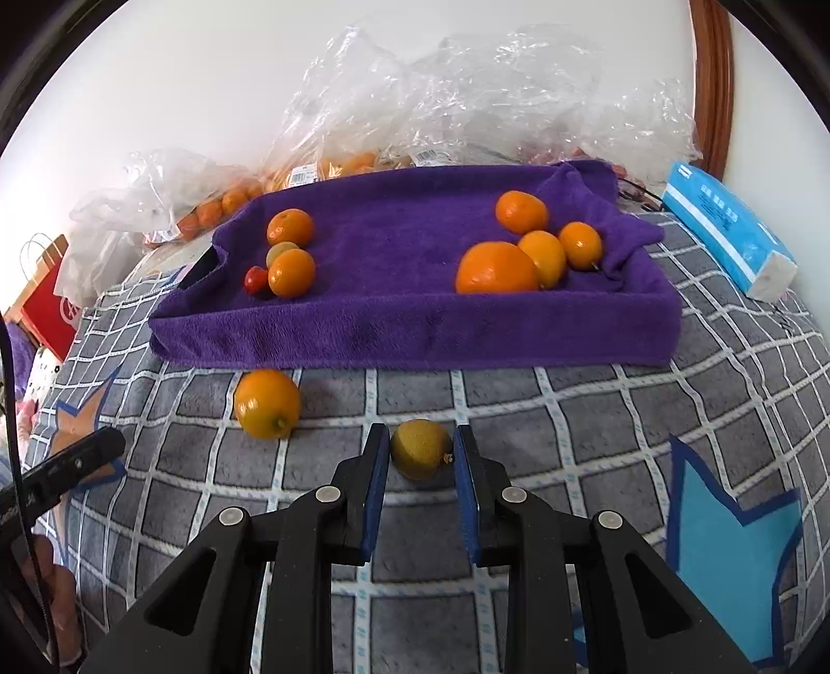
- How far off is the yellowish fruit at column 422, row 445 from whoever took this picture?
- I'd say 11.5 centimeters.
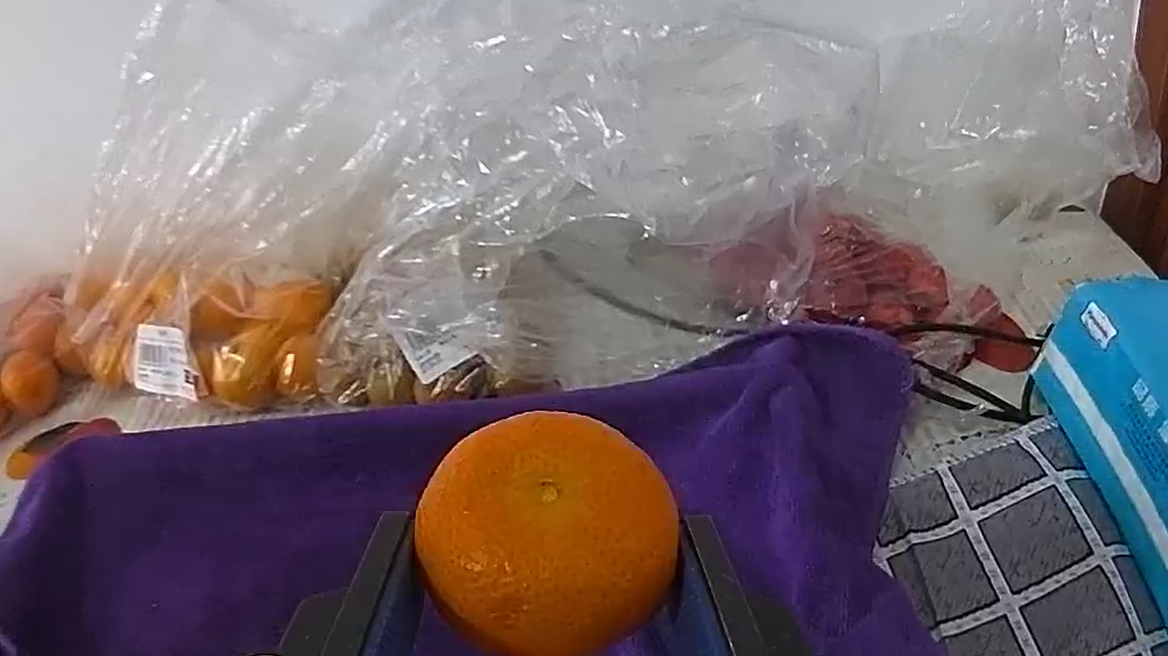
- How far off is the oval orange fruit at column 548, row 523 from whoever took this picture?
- I'd say 10.1 centimeters.
